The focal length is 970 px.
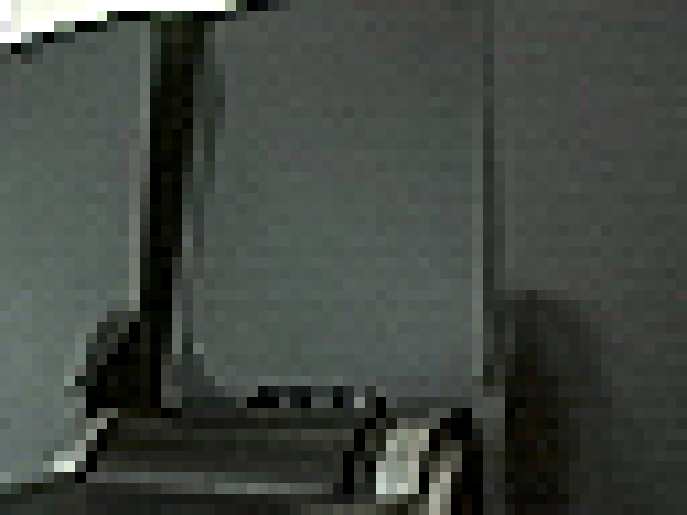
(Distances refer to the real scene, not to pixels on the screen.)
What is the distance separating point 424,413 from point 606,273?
0.315 ft

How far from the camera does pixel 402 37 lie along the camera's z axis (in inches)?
20.92

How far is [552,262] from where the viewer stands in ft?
1.429

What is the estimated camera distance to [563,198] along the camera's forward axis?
442 mm

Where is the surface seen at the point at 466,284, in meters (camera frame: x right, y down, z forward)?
(0.057, 0.013, 0.474)

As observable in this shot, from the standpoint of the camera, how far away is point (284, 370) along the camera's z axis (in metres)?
0.519

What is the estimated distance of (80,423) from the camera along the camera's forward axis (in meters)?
0.518

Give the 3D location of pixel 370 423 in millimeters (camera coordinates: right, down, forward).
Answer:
(10, 67, 393)

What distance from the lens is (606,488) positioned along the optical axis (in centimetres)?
41.1

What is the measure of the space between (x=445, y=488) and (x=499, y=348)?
0.262 ft

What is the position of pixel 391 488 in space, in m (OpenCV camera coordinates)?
(0.017, 0.087, 0.369)

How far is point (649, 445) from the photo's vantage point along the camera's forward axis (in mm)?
413

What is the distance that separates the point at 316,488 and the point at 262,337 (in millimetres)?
177

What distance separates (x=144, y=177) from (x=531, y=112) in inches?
8.37

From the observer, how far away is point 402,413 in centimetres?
41.9

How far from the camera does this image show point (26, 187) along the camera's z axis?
0.566 metres

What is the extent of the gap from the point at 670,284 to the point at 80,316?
0.304 m
